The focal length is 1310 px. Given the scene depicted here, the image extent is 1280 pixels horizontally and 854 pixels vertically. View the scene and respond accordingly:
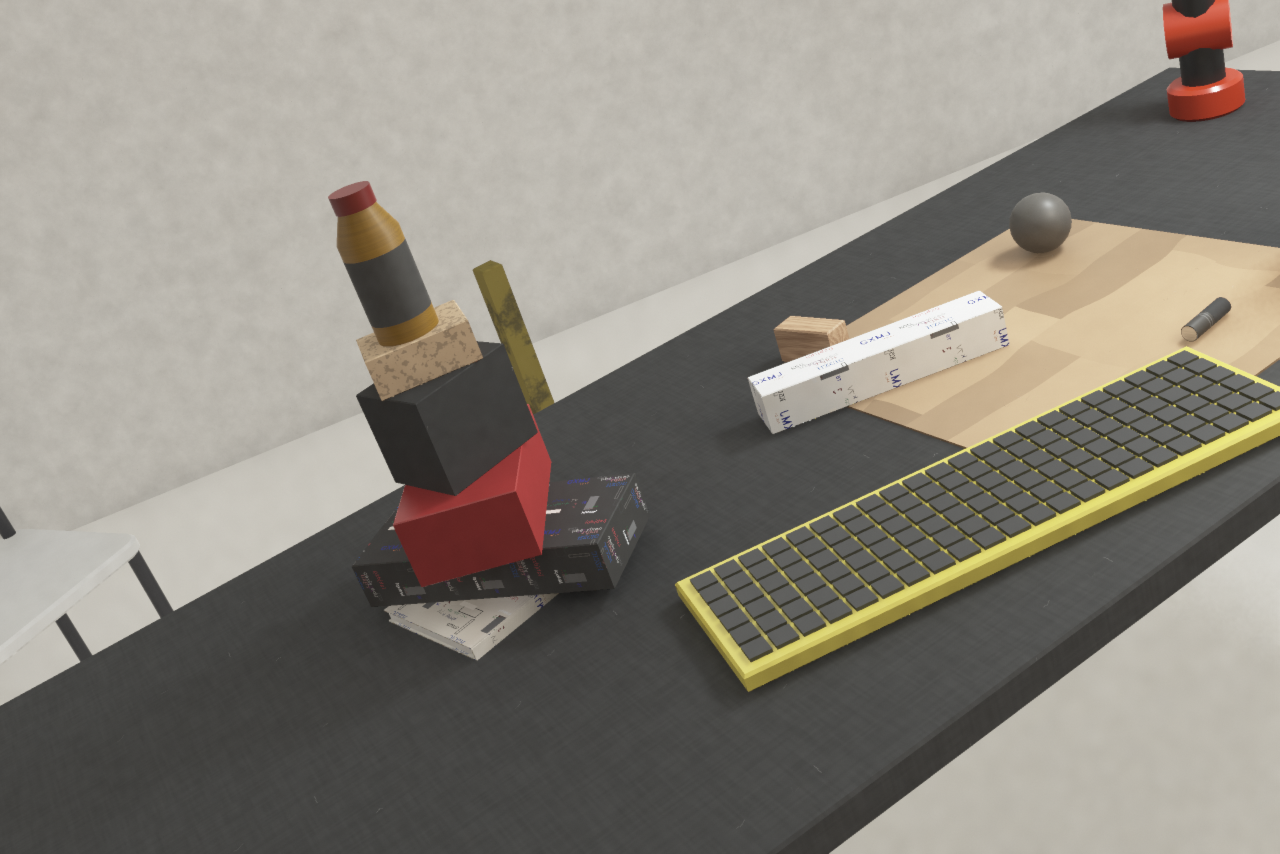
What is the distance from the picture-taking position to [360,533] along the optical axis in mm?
1181

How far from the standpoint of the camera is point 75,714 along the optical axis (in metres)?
1.05

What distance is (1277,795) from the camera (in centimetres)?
176.2

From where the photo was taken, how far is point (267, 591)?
113.8 cm

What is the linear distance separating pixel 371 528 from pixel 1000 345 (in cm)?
57.5

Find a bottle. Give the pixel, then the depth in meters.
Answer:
[381, 267], 0.896 meters

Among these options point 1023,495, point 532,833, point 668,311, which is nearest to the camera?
point 532,833

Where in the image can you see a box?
(478, 518)

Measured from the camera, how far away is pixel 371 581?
102.1cm

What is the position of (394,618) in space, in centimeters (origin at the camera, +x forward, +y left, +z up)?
(102.7, 19.2, -15.0)

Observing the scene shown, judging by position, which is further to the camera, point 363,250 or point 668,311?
point 668,311

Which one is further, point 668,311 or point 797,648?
point 668,311

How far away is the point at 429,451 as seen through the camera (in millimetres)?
928

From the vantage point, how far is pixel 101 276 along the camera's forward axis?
3.61 metres

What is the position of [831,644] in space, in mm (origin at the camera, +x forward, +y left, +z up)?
(827, -121, -137)

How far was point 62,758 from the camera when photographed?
1.00 meters

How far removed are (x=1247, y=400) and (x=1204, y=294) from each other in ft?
0.69

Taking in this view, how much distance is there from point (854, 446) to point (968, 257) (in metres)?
0.34

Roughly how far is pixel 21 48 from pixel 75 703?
9.216ft
